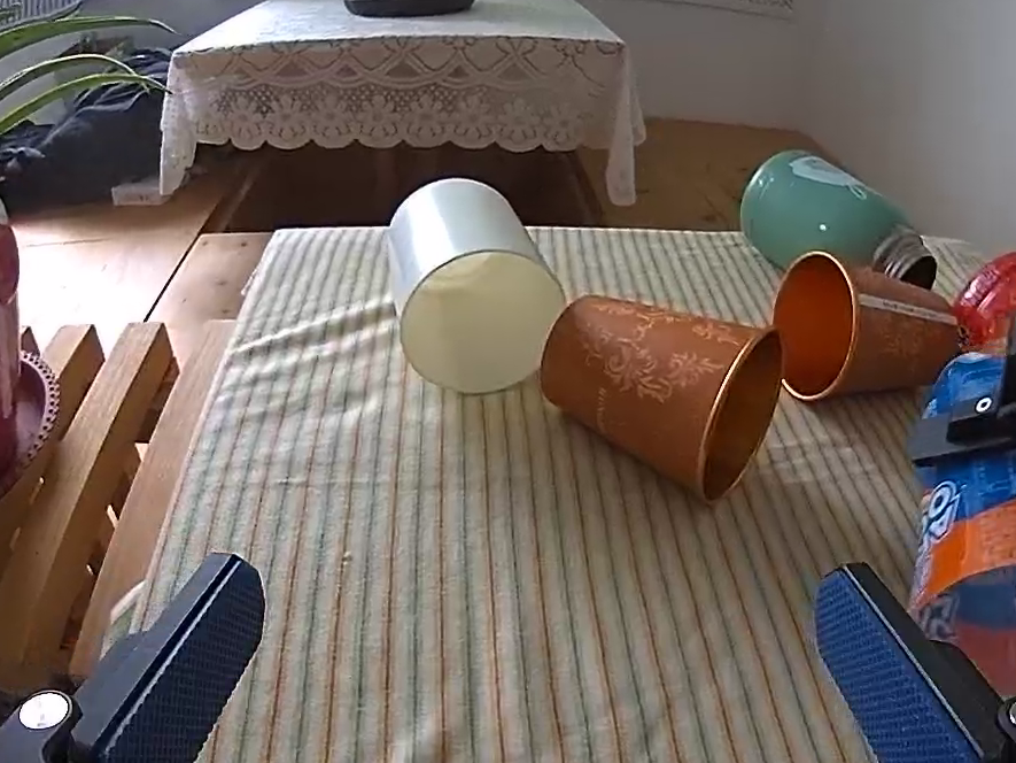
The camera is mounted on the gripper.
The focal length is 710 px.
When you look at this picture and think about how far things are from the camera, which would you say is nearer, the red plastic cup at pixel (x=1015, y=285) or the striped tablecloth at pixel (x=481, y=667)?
striped tablecloth
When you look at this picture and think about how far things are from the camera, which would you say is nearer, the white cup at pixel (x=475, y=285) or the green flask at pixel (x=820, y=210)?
white cup
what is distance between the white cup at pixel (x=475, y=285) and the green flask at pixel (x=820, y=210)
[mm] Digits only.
227
